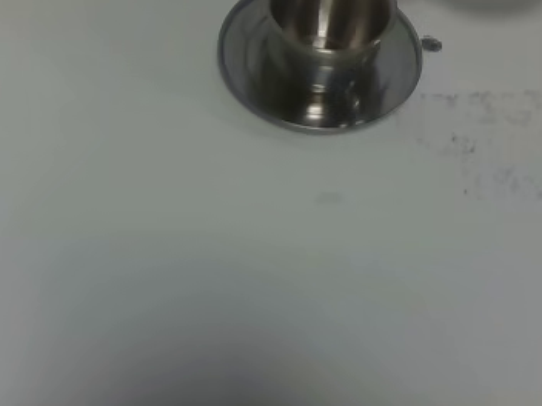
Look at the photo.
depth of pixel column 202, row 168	36.4 cm
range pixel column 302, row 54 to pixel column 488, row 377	13.7 cm
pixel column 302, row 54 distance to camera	35.9 cm
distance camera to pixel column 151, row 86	38.7 cm
